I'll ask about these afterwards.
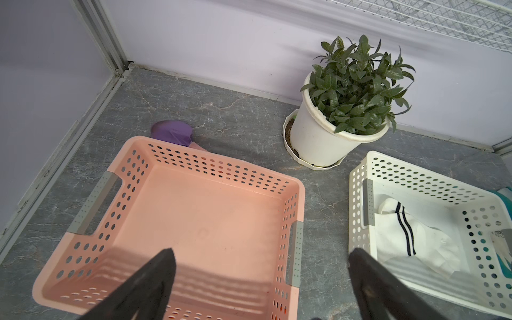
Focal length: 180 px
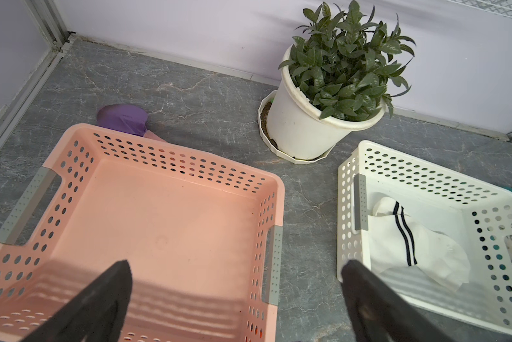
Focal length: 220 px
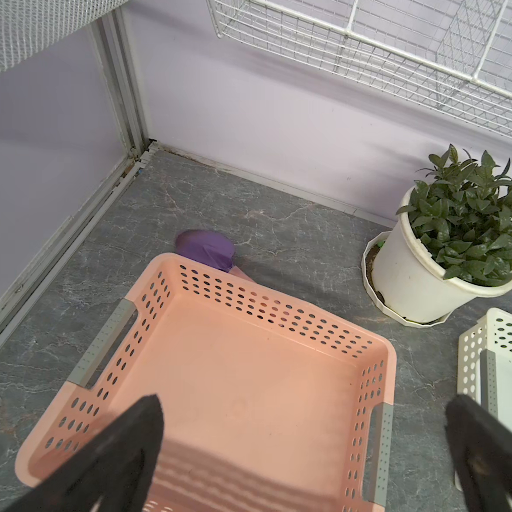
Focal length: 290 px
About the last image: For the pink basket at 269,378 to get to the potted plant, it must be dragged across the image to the right.
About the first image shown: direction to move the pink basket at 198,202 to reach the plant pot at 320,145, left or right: right
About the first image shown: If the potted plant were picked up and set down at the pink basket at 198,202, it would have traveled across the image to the left.
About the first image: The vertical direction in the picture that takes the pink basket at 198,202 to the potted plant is up.
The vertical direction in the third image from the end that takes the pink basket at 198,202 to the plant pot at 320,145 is up.
